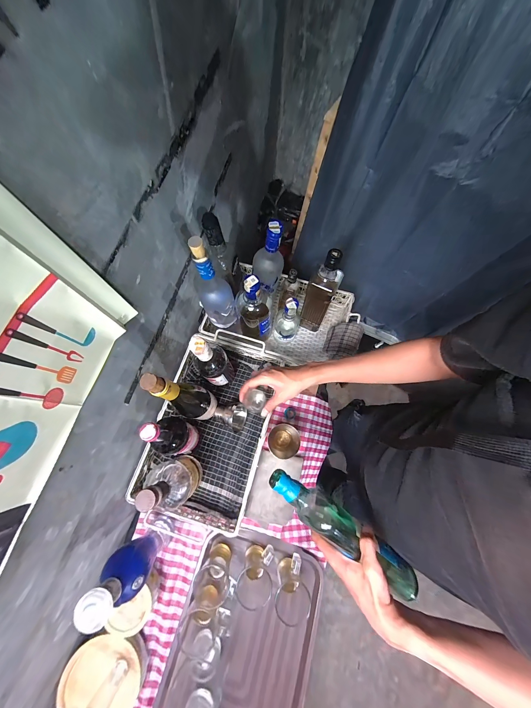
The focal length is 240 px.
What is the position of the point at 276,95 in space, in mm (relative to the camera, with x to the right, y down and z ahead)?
(38, -880, 825)

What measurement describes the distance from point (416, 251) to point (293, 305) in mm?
338

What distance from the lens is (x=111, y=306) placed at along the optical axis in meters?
0.340

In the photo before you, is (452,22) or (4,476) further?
(452,22)

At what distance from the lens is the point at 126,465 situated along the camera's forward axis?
0.514 m

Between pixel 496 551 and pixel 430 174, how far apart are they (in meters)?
0.584

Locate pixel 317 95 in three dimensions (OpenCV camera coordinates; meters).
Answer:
(0.169, -0.842, 0.788)

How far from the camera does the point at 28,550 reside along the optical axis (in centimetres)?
32.5

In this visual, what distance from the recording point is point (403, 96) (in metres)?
0.400

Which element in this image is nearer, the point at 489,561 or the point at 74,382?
the point at 489,561

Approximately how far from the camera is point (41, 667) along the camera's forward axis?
0.417m

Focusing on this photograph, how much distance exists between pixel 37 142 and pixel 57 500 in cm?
42.6

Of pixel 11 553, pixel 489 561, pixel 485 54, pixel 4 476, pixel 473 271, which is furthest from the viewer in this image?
pixel 473 271

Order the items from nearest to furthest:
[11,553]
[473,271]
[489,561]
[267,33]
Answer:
1. [489,561]
2. [11,553]
3. [473,271]
4. [267,33]

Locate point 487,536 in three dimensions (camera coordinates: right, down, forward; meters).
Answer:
(0.213, 0.174, 0.231)

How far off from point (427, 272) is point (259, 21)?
2.369 feet

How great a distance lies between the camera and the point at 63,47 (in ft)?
0.679

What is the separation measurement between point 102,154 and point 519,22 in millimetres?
535

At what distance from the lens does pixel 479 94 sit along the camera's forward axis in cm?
36.3

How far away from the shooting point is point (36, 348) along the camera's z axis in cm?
25.6

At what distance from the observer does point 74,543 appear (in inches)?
16.01

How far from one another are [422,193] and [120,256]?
0.569m

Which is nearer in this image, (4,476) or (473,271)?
(4,476)
